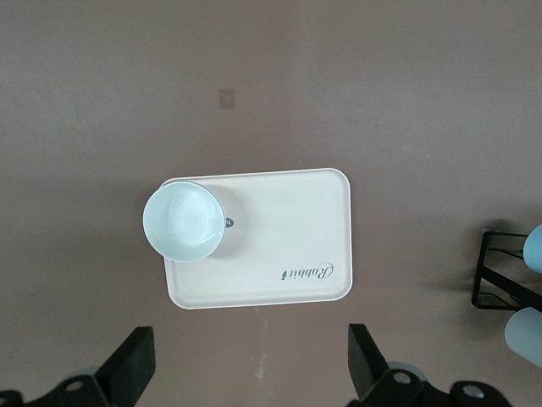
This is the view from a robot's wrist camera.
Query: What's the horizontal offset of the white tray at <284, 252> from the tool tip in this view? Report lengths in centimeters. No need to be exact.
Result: right by 3 centimeters
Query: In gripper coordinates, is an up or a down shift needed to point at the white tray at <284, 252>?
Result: down
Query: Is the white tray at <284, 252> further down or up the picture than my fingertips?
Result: up
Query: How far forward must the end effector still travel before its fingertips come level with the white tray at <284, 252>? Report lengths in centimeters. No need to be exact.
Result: about 38 centimeters
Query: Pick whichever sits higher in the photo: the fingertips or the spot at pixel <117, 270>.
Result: the spot at pixel <117, 270>
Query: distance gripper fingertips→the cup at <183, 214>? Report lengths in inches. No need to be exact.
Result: about 15 inches
